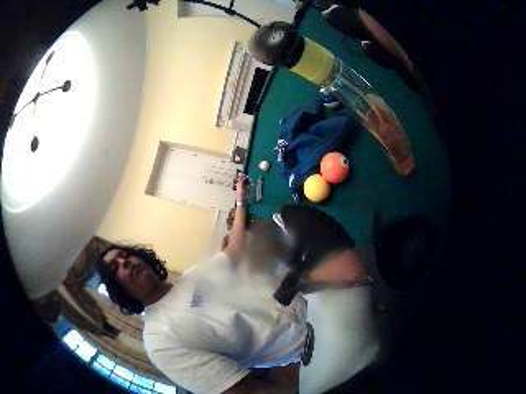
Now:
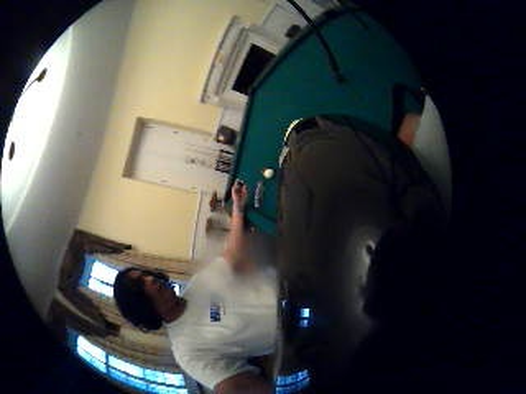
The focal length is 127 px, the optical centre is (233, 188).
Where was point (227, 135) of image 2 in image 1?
[241, 155]
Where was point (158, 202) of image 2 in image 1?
[177, 219]
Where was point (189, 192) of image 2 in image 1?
[207, 211]
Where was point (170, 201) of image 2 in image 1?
[188, 218]
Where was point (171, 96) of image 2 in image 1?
[190, 122]
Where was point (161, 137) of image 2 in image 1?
[182, 159]
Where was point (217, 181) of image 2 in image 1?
[233, 200]
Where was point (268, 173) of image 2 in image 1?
[264, 164]
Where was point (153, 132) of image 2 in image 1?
[175, 154]
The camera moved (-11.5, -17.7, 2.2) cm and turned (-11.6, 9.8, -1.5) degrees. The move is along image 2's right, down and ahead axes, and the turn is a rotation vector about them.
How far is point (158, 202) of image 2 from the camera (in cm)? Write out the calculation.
Match in image 1: (177, 219)
Lens distortion: too large to triangulate
Depth ≈ 254.7 cm
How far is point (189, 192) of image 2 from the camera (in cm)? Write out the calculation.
Match in image 1: (207, 211)
Lens distortion: small
With the camera's turn undone = (207, 211) rotated by (11.6, -9.8, 1.5) degrees = (184, 184)
Parallax in y = 184 − 192 = -8 px, too small to triangulate
Depth ≈ 284.6 cm
